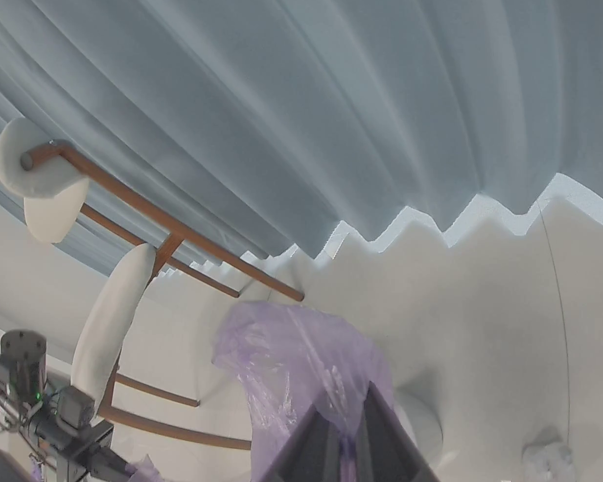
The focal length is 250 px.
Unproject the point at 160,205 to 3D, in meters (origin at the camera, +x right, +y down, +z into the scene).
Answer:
(-0.482, -0.124, 0.825)

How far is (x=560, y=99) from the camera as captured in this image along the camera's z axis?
0.260 meters

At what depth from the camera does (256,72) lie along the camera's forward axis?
0.383m

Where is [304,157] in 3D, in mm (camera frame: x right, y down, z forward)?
(3, -160, 476)

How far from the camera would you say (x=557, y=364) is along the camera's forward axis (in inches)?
9.82

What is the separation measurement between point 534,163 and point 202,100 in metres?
0.646

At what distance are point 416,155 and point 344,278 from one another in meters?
0.389

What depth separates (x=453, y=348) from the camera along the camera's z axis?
0.393 m

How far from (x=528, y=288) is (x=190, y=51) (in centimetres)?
81.1

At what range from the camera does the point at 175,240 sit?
528mm

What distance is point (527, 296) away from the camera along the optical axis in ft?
1.119

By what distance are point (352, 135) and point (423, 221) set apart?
0.942ft

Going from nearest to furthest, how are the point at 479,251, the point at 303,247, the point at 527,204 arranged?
the point at 527,204
the point at 479,251
the point at 303,247

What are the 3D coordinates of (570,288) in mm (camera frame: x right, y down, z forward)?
(473, 78, 288)

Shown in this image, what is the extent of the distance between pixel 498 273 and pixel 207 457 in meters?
0.969

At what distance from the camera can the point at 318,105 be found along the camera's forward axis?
441 millimetres

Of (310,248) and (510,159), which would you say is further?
(310,248)

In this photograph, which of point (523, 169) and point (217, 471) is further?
point (217, 471)

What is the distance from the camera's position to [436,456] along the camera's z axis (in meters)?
0.301

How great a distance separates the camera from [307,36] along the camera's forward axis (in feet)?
1.177

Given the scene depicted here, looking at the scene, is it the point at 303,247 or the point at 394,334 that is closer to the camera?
the point at 394,334

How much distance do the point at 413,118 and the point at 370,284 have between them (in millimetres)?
397

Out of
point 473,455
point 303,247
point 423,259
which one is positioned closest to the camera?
point 473,455
